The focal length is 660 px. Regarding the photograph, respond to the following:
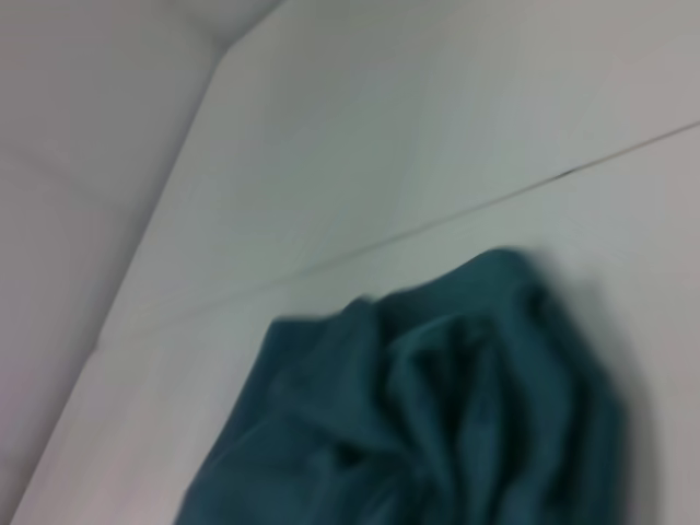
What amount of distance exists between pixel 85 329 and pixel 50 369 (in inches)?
2.79

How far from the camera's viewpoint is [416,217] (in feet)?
1.625

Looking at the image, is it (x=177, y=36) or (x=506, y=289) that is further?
(x=177, y=36)

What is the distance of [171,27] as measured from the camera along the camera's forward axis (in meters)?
1.122

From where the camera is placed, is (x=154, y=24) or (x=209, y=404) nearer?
(x=209, y=404)

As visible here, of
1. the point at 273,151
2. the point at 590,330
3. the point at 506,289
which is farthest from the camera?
the point at 273,151

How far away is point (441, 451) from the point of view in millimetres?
333

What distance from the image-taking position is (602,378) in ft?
1.019

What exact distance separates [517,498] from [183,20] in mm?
1023

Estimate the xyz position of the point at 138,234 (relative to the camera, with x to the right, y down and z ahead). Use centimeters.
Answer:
(-33.7, -4.7, 103.1)

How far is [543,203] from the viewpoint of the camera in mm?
402

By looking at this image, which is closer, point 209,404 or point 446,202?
point 446,202

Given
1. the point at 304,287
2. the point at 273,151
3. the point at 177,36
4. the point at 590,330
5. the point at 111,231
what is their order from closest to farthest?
the point at 590,330, the point at 304,287, the point at 273,151, the point at 111,231, the point at 177,36

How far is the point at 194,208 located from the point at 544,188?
0.590m

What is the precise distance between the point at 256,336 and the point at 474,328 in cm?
26.4

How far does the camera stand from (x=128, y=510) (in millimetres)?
590

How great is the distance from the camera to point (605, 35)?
44.3cm

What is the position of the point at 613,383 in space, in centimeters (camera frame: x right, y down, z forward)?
(11.8, 5.4, 30.6)

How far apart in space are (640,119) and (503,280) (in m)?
0.118

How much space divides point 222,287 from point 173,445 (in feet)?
0.560

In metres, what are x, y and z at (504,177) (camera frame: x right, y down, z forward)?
(0.099, -0.058, 0.442)

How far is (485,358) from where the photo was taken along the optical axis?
0.351m

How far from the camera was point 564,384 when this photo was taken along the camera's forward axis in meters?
0.312
